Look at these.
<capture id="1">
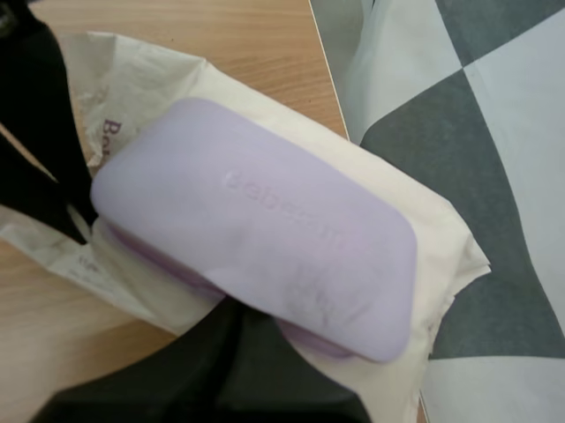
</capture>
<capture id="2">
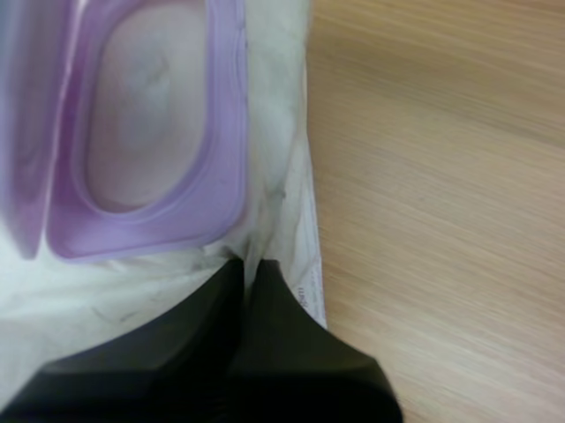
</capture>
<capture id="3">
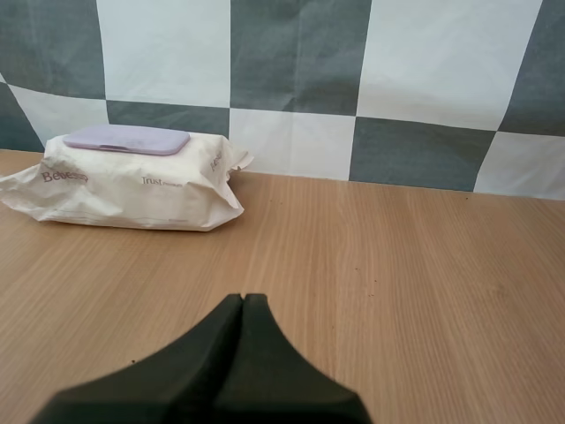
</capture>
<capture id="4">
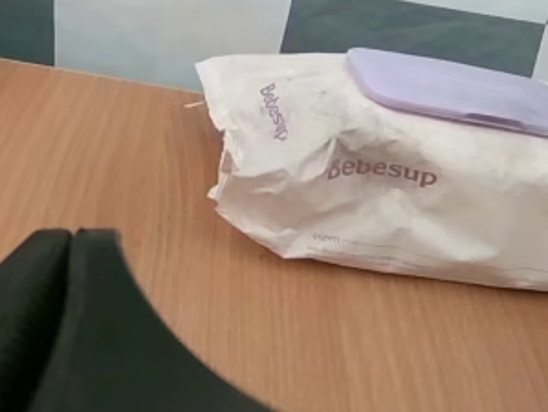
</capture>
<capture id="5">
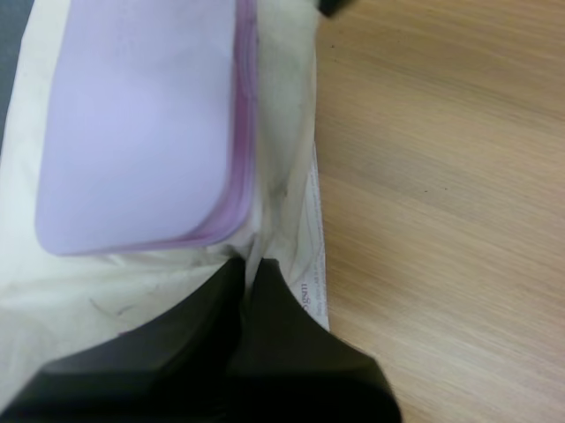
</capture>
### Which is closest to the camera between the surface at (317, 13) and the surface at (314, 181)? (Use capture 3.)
The surface at (317, 13)

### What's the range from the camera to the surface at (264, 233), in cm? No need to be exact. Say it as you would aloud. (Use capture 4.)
Thirty-two centimetres

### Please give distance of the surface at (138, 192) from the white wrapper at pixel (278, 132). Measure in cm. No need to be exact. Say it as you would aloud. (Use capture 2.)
Nine centimetres

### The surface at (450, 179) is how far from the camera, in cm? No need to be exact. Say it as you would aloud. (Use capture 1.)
Nineteen centimetres

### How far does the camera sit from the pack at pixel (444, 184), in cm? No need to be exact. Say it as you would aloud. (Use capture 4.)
Thirty-two centimetres

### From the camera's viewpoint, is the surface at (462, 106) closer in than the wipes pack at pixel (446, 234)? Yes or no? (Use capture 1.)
No

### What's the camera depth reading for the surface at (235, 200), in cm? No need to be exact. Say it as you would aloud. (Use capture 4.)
Thirty-one centimetres

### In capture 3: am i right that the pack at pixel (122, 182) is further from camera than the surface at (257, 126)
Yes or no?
No

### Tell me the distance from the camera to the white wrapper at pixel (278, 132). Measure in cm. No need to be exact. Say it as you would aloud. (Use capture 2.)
Nineteen centimetres

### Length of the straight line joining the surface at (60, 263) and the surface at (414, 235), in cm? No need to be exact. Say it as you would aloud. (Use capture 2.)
Eighteen centimetres

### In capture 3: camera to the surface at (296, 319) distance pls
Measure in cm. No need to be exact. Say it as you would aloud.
Twenty-six centimetres

